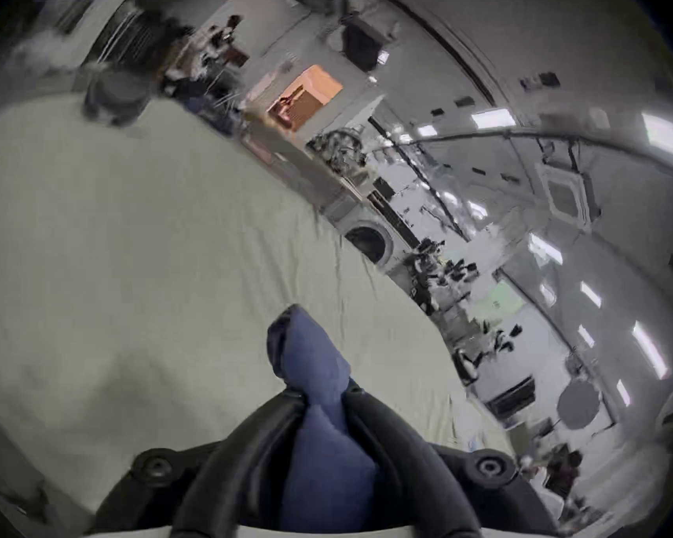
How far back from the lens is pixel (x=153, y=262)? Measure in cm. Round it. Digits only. 24
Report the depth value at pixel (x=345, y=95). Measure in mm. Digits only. 4897
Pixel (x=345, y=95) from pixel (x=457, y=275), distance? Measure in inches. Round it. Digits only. 210
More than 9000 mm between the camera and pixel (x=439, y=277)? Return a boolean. False
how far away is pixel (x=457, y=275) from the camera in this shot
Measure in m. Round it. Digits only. 4.36
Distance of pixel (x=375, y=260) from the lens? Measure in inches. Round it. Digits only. 71
